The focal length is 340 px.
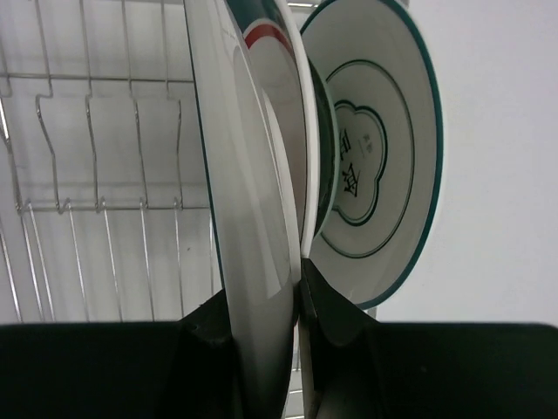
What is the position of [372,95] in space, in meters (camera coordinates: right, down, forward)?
(0.051, -0.069, 0.200)

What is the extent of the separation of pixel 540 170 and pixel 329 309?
422 mm

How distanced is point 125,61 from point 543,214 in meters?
0.481

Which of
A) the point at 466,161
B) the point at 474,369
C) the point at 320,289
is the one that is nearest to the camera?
the point at 474,369

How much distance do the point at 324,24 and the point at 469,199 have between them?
0.269 m

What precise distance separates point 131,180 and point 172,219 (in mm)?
53

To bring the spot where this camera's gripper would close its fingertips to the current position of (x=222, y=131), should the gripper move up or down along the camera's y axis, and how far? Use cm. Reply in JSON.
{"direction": "up", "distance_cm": 4.0}

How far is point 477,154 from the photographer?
372 millimetres

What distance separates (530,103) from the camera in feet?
1.197

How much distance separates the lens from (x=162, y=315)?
0.366 meters

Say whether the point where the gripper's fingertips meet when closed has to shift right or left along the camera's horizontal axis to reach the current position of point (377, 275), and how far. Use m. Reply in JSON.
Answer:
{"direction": "right", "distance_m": 0.054}

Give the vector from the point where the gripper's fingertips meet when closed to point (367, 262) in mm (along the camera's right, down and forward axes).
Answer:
(52, 8, 57)

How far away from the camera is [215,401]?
0.055 metres

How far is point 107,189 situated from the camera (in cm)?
32.1

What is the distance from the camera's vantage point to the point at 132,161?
0.317m

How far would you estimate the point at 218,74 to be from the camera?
0.251ft

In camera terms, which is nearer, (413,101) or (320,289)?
(320,289)

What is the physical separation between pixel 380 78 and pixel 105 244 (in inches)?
11.46

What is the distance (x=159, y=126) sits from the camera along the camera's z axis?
0.312 meters

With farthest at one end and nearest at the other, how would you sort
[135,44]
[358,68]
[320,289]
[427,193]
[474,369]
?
[135,44] → [358,68] → [427,193] → [320,289] → [474,369]

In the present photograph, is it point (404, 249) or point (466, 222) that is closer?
point (404, 249)

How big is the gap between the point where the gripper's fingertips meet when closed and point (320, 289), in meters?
0.049

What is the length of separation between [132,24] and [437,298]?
17.00 inches

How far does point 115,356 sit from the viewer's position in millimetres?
32

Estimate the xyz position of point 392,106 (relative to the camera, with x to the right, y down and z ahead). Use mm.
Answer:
(59, -59, 188)

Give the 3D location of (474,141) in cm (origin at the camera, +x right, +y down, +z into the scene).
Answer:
(20.4, -7.8, 36.7)

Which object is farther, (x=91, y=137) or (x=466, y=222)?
(x=466, y=222)
